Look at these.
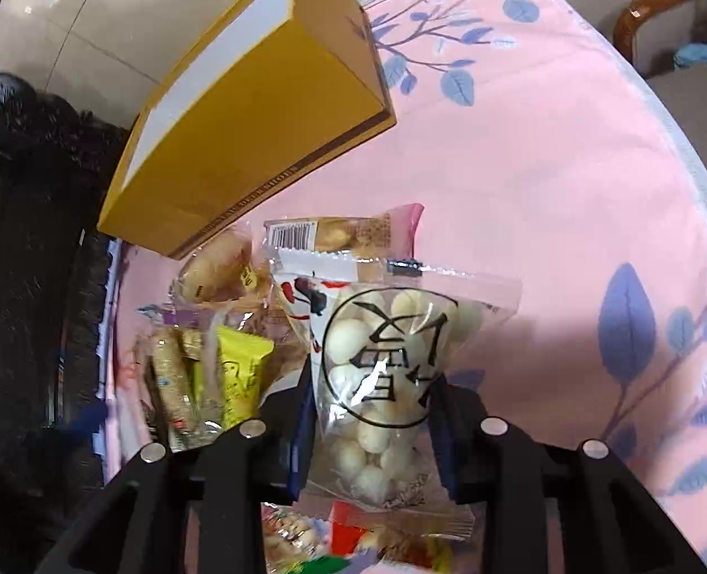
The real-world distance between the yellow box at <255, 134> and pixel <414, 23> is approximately 8.0 in.
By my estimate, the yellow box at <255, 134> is 9.2 in from the camera.
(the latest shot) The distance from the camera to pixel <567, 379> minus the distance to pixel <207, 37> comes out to -7.2 in.
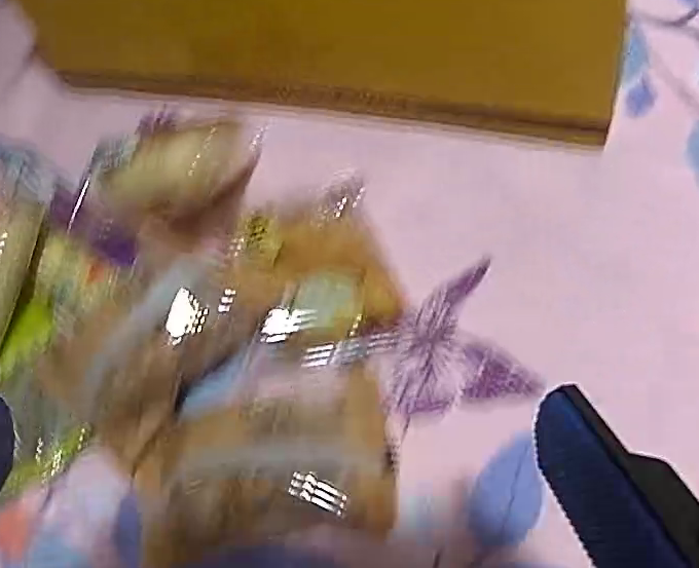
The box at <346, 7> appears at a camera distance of 9.7 in.
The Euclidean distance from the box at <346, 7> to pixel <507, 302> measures 5.4 in.
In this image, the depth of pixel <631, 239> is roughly 10.0 in.
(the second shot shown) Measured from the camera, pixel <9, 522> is 9.1 in away.
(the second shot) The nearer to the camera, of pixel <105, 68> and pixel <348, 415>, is pixel <348, 415>.
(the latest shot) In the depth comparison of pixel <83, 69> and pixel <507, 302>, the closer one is pixel <507, 302>.
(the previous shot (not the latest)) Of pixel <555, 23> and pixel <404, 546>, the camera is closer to pixel <404, 546>.
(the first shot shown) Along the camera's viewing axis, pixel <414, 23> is 10.6 in out.
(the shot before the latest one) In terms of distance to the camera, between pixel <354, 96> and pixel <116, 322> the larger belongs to pixel <116, 322>.
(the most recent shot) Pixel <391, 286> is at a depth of 9.5 in.
